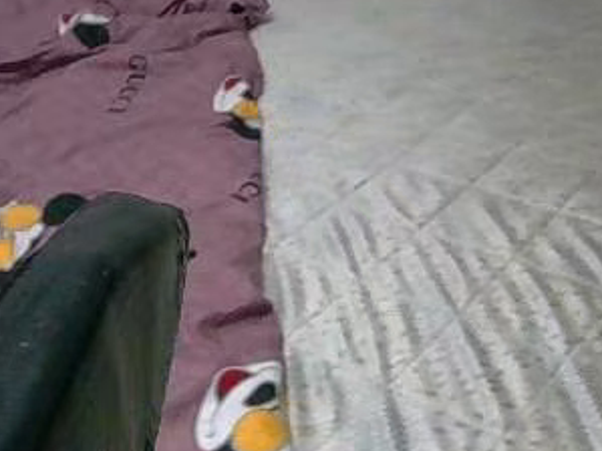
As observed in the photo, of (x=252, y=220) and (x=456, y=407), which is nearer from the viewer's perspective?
(x=456, y=407)

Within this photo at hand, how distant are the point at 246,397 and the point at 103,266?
519 mm

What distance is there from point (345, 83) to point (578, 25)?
39.8 cm

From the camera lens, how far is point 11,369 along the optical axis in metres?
0.065

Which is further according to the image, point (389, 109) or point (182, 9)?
point (182, 9)

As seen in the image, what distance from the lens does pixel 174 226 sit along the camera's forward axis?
96 millimetres

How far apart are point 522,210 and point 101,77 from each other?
539 mm

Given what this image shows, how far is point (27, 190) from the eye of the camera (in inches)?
32.82

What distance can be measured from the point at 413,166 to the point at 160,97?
0.319 m

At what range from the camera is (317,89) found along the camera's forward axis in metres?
1.036

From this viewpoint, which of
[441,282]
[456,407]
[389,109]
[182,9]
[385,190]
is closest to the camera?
[456,407]

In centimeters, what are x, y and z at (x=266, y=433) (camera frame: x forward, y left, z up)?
(55.8, 2.2, -13.8)

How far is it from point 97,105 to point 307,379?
1.606 ft

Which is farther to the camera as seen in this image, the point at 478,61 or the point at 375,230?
the point at 478,61

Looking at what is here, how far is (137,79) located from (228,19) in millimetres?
197

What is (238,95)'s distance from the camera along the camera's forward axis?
98.0cm

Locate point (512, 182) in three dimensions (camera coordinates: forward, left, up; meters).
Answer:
(0.830, -0.218, 0.044)

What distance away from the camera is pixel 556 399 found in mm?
591

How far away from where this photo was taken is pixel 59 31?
3.561 ft

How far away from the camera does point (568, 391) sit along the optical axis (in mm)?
597

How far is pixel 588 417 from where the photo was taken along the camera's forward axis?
0.575 metres

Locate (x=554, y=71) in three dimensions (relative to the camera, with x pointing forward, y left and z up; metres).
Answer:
(1.048, -0.335, 0.202)

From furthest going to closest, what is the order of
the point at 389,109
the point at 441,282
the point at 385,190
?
1. the point at 389,109
2. the point at 385,190
3. the point at 441,282
